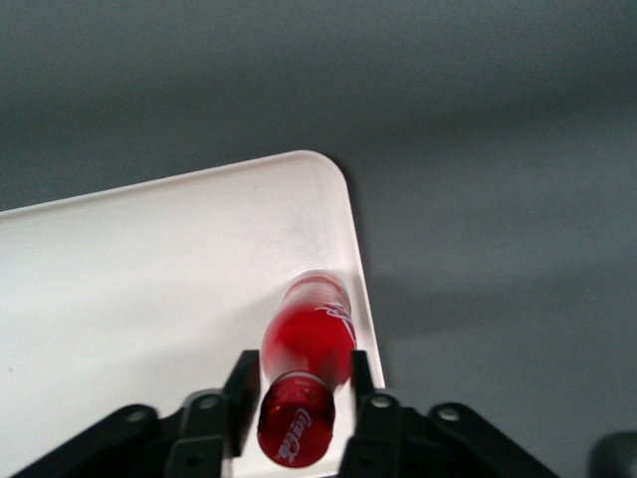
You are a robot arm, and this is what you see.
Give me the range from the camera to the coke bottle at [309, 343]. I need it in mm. Somewhere near 180 mm.
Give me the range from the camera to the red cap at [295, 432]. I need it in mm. Somewhere near 133 mm.
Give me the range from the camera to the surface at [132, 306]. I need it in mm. Somewhere near 313 mm.
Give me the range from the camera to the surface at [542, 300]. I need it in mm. Somewhere near 313 mm.
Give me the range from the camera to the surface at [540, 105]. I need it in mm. Somewhere near 299 mm.
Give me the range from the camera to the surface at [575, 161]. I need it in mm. Somewhere near 303 mm.
